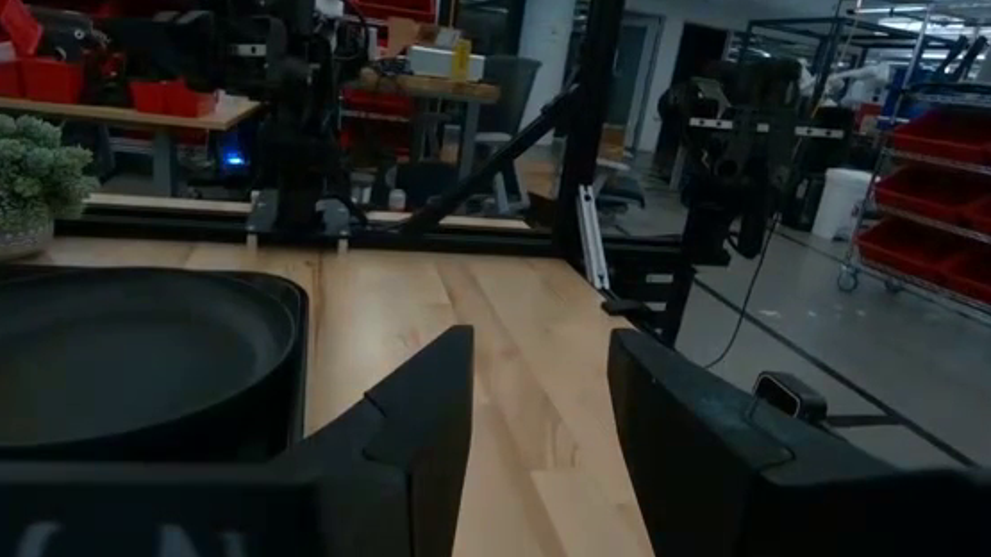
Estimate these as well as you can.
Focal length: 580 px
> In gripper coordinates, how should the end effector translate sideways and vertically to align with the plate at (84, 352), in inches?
left 12.3 inches; down 5.9 inches
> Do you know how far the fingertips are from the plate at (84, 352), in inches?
17.2 inches
